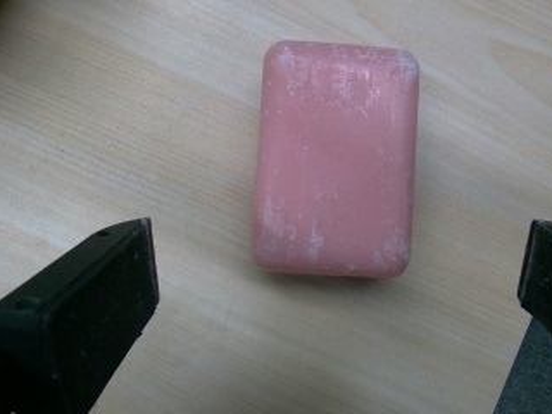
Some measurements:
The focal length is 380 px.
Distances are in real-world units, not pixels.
measured distance point (221, 382) to point (516, 254) = 126 mm
camera range to point (71, 54) = 155 mm
point (356, 223) depth value = 116 mm
estimated depth of point (207, 233) = 148 mm
sensor-to-point (516, 254) distance = 141 mm
point (237, 190) depth from viewpoint = 149 mm
distance from camera to point (287, 71) = 120 mm
